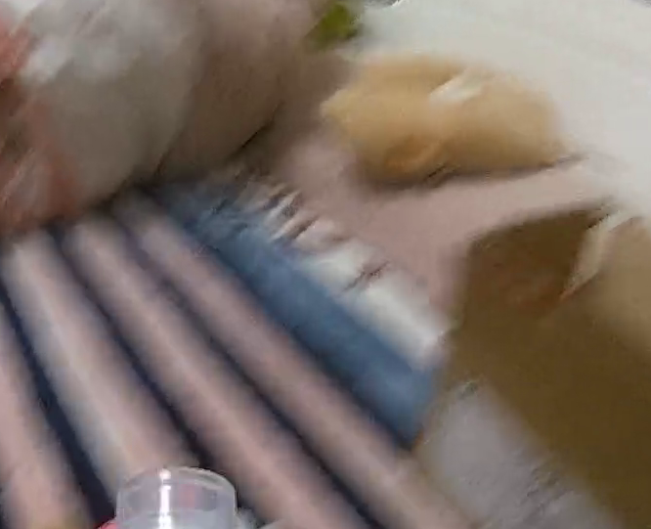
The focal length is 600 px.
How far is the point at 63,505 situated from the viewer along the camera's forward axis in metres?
0.297

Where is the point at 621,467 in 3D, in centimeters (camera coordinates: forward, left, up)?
(23.7, -13.8, -8.0)

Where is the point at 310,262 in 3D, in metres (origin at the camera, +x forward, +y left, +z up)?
(0.596, 0.015, 0.002)

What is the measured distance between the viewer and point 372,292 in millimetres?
560

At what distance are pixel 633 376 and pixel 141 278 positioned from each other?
429 millimetres

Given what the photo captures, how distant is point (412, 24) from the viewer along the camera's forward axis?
1052 millimetres

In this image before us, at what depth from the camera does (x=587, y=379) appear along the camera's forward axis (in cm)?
24.2

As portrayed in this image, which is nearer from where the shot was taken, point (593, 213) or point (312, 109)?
point (593, 213)

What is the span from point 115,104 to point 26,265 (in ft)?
0.598

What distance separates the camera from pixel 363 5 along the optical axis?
1.136m

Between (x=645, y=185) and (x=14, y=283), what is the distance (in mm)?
798

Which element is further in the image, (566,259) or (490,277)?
(566,259)

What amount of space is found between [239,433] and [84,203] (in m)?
0.363

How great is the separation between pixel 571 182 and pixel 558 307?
0.459m

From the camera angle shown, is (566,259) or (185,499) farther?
(566,259)

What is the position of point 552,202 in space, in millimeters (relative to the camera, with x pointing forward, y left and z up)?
(588, -235, 72)

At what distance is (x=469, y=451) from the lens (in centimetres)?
32.1

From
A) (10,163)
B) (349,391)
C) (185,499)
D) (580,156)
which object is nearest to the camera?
(185,499)

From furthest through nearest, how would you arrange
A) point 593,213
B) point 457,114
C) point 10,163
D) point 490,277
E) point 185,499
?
point 457,114
point 10,163
point 593,213
point 490,277
point 185,499

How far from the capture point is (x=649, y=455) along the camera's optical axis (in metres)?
0.224

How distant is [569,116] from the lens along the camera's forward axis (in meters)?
0.846

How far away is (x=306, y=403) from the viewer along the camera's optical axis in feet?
1.366

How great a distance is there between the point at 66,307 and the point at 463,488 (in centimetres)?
34.7
